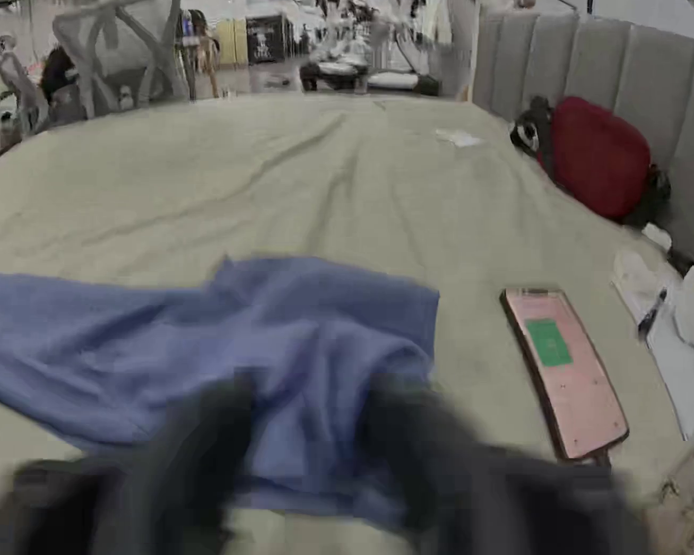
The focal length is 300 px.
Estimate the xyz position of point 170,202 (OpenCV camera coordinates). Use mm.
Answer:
(-233, -94, 345)

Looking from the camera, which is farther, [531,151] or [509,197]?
[531,151]

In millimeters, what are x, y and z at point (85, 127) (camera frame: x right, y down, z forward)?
(-963, -525, 723)

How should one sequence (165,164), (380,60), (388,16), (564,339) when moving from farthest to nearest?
(380,60) → (388,16) → (165,164) → (564,339)

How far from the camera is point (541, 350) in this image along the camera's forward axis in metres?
0.212

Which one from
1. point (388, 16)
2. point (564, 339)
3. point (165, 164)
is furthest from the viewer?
point (388, 16)

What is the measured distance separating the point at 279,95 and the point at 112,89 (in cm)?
70.3

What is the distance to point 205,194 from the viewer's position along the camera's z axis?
0.363m

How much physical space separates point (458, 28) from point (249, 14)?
5312 mm

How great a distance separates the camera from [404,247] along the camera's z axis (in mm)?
306

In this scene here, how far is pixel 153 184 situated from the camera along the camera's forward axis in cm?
38.2

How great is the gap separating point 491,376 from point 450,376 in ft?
0.108

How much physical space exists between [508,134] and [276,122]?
57.7 centimetres

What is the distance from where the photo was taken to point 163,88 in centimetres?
90.6

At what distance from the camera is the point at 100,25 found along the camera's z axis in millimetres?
514

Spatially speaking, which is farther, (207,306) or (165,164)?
(165,164)

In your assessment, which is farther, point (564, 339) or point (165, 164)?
point (165, 164)

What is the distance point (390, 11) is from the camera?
1.977 meters

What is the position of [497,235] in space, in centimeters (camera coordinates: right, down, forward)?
(18.0, -4.5, 33.0)

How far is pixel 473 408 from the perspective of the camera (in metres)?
0.188

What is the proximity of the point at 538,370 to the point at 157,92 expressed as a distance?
1.403 m

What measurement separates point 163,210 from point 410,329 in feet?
1.078

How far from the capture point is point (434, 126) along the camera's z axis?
2.074 feet
